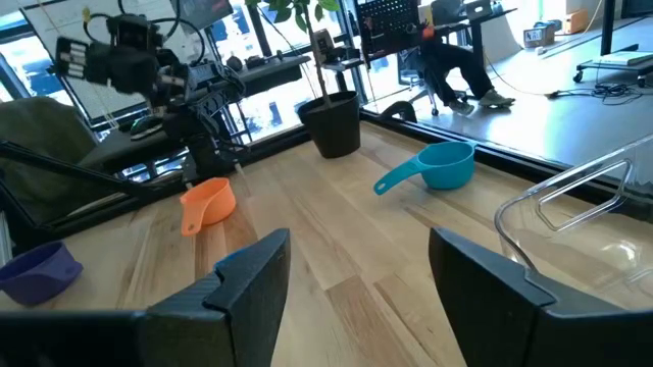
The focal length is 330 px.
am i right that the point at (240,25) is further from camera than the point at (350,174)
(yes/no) Yes
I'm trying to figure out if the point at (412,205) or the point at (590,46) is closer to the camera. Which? point at (412,205)
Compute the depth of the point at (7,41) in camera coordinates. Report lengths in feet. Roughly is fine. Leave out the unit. 8
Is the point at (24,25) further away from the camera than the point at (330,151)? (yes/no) Yes
